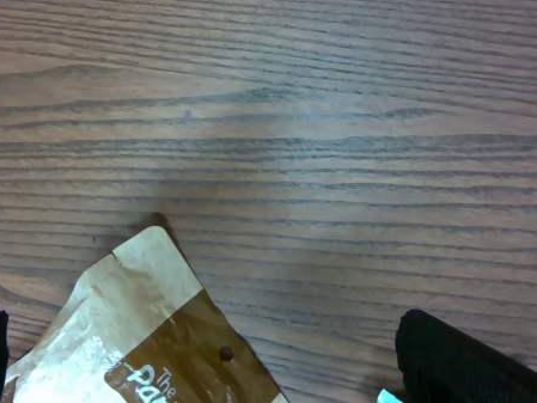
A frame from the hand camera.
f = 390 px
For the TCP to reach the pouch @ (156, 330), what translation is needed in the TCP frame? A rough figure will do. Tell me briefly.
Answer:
Shift 3 centimetres to the left, 7 centimetres down and 7 centimetres forward.
